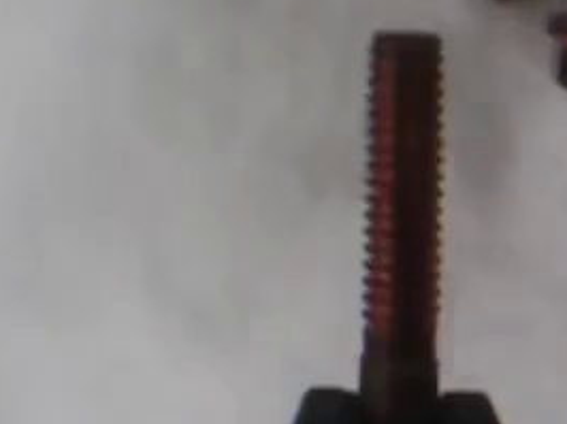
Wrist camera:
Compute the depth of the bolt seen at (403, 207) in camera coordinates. 10.4 cm
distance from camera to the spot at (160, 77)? 19.3 cm
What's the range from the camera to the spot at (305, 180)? 19.4 cm
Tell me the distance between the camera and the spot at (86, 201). 19.9 cm
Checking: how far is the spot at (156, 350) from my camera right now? 20.4 cm
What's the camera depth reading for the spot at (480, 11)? 18.4 cm
